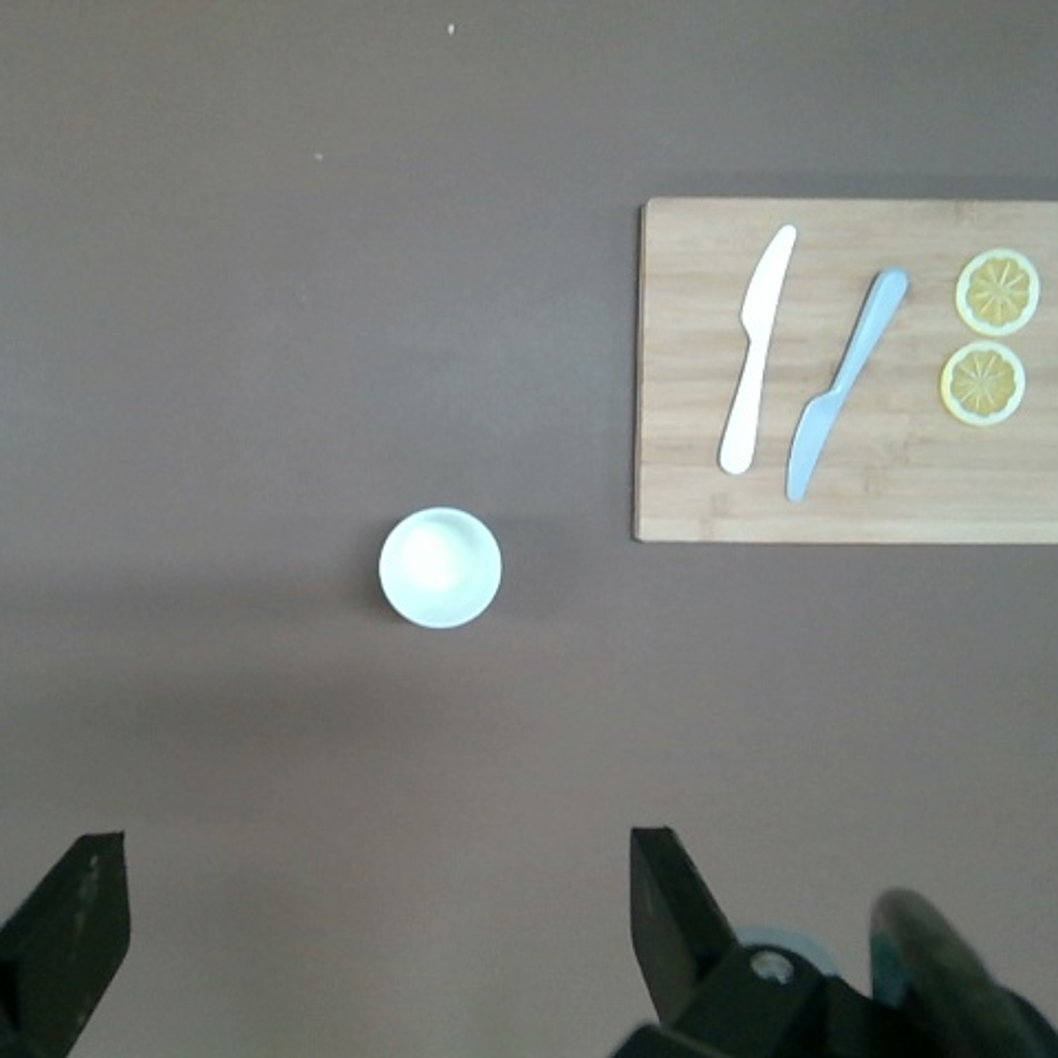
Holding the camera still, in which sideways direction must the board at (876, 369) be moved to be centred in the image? Left.
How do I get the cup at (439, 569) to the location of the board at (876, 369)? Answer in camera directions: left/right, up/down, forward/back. 12.1 in to the right, 5.6 in up, 0.1 in back.
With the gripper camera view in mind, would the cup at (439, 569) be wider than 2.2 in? Yes.
